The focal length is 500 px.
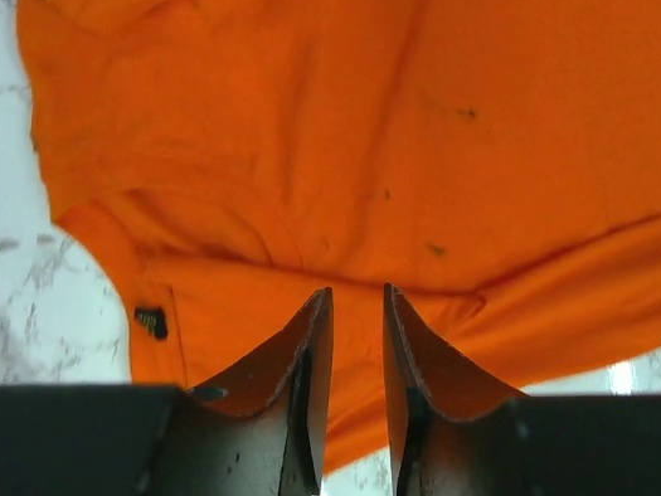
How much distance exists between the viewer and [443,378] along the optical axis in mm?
83

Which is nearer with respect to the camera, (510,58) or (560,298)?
(510,58)

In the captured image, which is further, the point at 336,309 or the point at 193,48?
the point at 336,309

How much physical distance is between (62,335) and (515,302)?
0.267 metres

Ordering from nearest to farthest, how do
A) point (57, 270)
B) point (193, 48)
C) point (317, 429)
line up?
1. point (317, 429)
2. point (193, 48)
3. point (57, 270)

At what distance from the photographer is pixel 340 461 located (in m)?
0.322

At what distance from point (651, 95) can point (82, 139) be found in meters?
0.316

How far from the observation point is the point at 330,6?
245 mm

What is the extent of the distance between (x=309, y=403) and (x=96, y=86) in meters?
0.208

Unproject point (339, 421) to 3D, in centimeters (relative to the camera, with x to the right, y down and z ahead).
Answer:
(0.6, 10.9, 31.3)

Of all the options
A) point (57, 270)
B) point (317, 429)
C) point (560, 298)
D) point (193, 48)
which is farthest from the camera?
point (560, 298)

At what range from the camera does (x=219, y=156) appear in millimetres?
261

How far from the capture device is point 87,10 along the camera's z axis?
0.235 m

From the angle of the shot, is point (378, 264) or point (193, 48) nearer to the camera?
point (193, 48)

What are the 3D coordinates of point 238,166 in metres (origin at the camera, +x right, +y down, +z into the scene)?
(-0.048, -0.043, 0.263)

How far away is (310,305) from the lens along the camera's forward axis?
13.1cm

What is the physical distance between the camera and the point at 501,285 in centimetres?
30.0

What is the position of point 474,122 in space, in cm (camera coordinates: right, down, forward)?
(8.1, -7.1, 27.2)

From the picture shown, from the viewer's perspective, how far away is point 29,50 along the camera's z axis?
23.7 cm

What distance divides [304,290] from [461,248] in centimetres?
9.7

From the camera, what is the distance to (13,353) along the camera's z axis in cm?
28.4

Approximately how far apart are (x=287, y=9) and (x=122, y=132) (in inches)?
4.04

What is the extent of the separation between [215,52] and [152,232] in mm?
98
